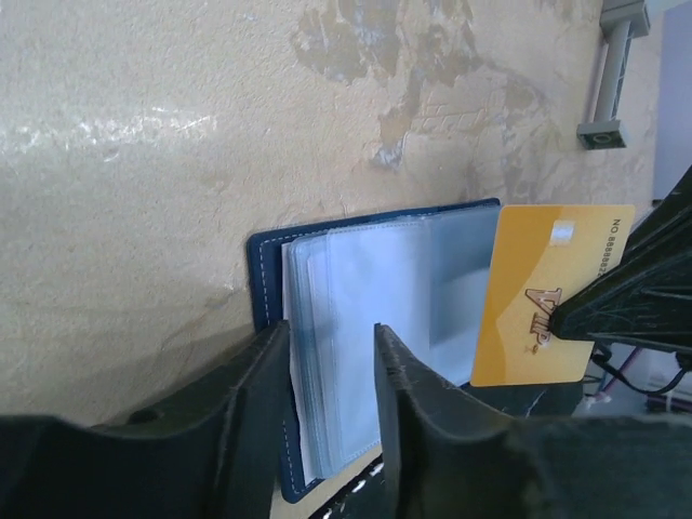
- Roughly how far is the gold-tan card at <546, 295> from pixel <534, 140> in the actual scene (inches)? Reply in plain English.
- 6.4 inches
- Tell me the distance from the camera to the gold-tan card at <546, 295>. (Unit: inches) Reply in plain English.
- The camera is 6.8 inches from the gold-tan card at <546, 295>.
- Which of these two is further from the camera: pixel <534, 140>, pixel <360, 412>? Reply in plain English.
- Probably pixel <534, 140>.
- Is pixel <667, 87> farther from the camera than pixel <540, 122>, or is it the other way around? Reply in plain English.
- I'd go with pixel <667, 87>.
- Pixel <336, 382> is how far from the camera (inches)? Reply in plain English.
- 6.5 inches, roughly.
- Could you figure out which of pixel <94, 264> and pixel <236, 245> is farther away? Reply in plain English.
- Pixel <236, 245> sits farther back.
